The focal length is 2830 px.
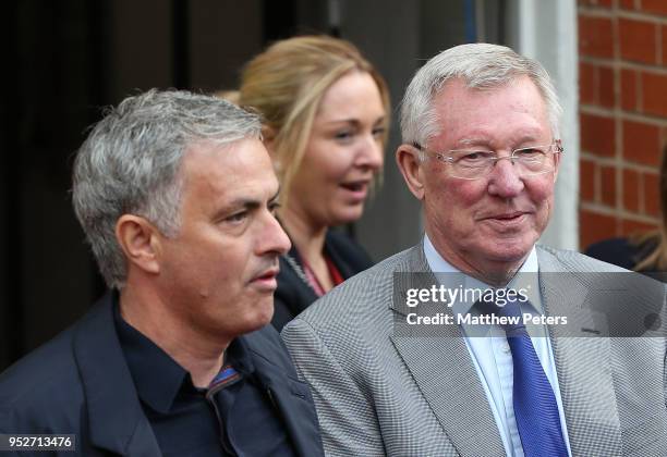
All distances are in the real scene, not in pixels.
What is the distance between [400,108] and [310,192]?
89.6 inches

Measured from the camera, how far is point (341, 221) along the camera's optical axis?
873 centimetres

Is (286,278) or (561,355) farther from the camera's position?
(286,278)

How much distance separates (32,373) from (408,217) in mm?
6068

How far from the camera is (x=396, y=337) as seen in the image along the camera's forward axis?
5754mm

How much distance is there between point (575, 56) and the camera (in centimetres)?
1003

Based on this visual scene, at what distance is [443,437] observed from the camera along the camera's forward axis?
5.51m

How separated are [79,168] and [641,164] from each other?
4201 millimetres

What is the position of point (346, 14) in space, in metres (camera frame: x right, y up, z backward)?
(0.05, 0.88, -11.60)

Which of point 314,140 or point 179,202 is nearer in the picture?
point 179,202

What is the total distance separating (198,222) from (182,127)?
0.64 ft

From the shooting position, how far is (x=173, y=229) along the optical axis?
5625 mm

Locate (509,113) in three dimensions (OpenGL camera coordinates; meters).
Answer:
(0.36, 0.24, -5.81)

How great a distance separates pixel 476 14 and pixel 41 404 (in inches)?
202

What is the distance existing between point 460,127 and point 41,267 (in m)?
6.35

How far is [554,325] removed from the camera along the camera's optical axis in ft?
19.5

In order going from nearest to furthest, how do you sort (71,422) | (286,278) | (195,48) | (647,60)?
1. (71,422)
2. (286,278)
3. (647,60)
4. (195,48)

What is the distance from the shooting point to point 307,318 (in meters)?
5.87

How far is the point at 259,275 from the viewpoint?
5719 mm

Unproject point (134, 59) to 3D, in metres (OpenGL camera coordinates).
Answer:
(-0.84, 0.71, -11.91)

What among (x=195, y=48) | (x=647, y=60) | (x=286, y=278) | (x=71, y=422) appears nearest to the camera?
(x=71, y=422)

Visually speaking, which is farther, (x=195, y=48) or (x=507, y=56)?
(x=195, y=48)

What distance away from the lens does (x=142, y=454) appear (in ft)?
17.3
